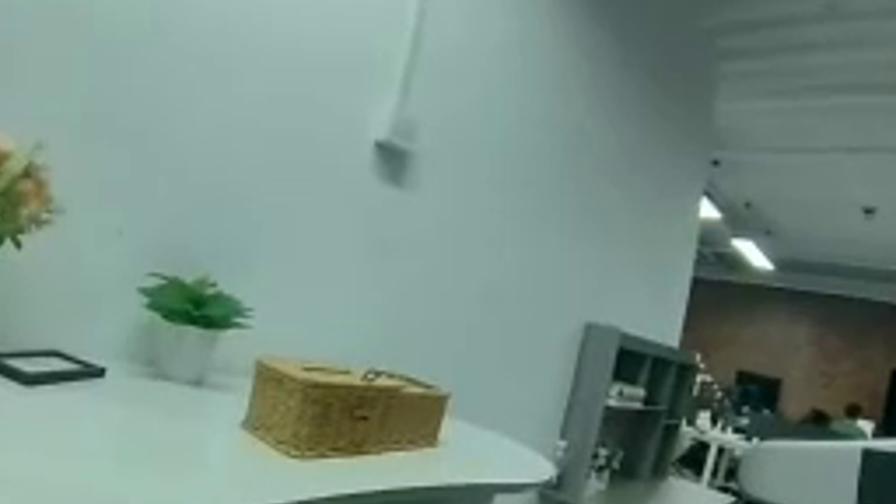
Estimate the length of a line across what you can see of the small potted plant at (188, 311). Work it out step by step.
Physical size ≈ 16.1 cm
Edge pixels: (155, 358), (211, 281)
Size in pixels = √((211 − 155)² + (358 − 281)²) = 95 px
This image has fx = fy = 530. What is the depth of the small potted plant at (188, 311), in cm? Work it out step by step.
Depth = focal length × physical size ÷ size in pixels = 530 × 16.1 ÷ 95 = 89.8 cm
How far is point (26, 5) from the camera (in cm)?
69.9
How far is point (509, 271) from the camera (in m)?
1.559
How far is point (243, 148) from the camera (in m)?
0.991
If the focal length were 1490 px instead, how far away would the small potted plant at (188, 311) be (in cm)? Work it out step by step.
Depth = focal length × physical size ÷ size in pixels = 1490 × 16.1 ÷ 95 = 252.5 cm
